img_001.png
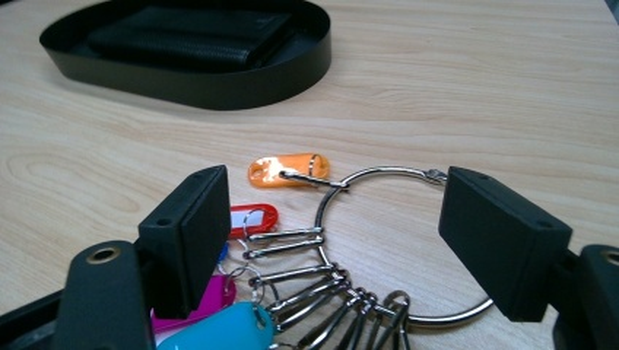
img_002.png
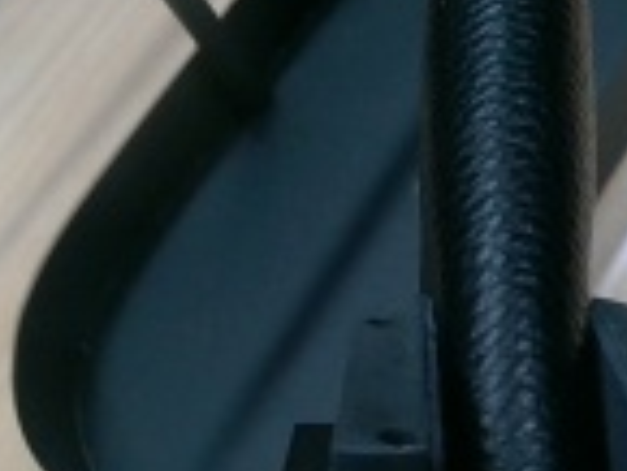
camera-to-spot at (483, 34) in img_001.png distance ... 29.7 centimetres.
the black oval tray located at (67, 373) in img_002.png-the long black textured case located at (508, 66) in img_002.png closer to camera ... The long black textured case.
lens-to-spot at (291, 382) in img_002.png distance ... 28.0 centimetres.
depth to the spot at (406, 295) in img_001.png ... 12.5 centimetres.
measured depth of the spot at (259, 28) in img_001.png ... 28.8 centimetres.
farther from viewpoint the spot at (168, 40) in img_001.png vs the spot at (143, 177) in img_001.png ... The spot at (168, 40) in img_001.png.
